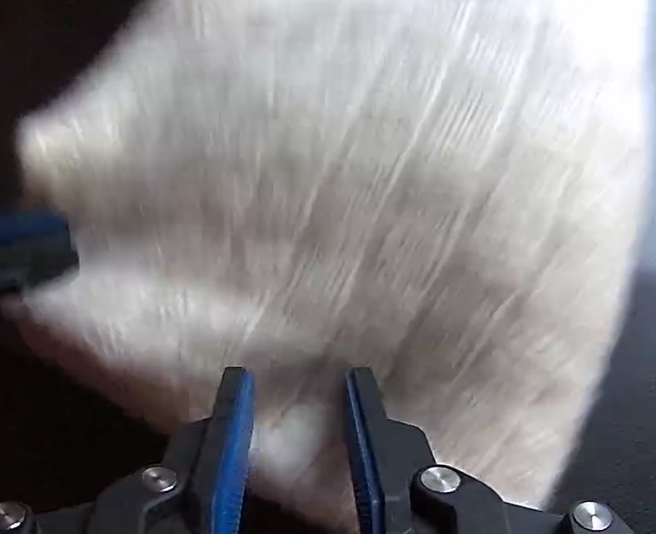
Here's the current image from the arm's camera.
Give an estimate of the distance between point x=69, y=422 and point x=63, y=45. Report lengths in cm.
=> 43.0
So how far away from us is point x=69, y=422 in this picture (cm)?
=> 20.3
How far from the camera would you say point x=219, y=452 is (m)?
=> 0.088
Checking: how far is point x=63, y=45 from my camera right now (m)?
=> 0.455
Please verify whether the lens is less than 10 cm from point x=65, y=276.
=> no
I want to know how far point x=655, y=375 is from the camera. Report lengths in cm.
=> 14.6
